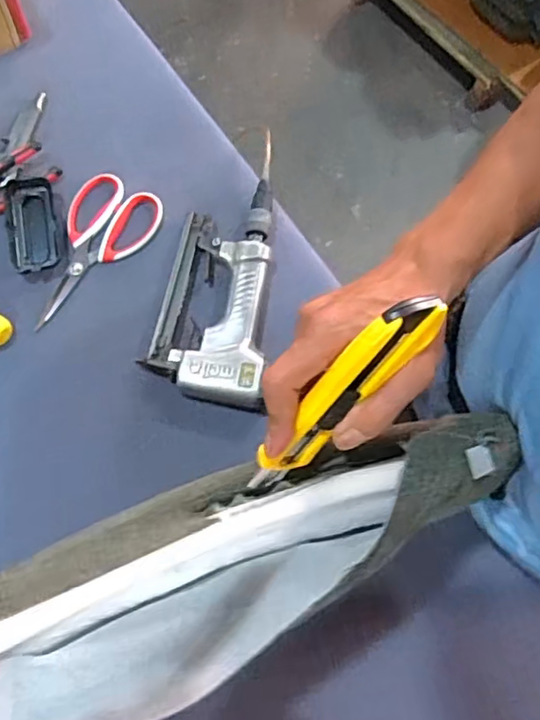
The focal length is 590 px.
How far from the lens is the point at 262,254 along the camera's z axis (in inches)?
24.34

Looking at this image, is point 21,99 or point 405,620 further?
point 21,99

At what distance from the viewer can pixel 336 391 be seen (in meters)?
0.34

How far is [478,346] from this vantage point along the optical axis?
0.44 metres

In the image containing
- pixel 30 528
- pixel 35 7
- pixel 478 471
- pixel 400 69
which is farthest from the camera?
pixel 400 69

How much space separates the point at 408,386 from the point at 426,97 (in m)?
1.50

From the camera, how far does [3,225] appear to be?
0.63m

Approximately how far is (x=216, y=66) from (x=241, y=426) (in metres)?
1.34

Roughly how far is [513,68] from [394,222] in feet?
1.65

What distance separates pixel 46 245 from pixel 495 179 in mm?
457

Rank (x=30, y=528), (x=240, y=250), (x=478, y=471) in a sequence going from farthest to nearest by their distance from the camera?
(x=240, y=250) > (x=30, y=528) > (x=478, y=471)

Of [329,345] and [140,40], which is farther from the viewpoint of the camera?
[140,40]

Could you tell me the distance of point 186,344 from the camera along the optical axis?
597 millimetres

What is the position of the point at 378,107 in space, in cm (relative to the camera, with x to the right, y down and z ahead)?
(30.2, -70.6, 159.2)

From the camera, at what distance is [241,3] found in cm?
169.3

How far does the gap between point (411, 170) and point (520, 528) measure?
125.5 centimetres

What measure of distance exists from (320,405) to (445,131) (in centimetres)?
149.2

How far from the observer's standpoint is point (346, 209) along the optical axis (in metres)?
1.54

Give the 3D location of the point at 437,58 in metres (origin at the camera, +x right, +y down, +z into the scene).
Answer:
(0.458, -0.823, 1.547)

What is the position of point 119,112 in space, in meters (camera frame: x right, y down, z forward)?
(-0.193, -0.319, 0.714)

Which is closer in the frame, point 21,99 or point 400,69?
point 21,99

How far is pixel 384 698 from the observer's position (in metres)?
0.56

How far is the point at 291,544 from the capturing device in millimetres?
395
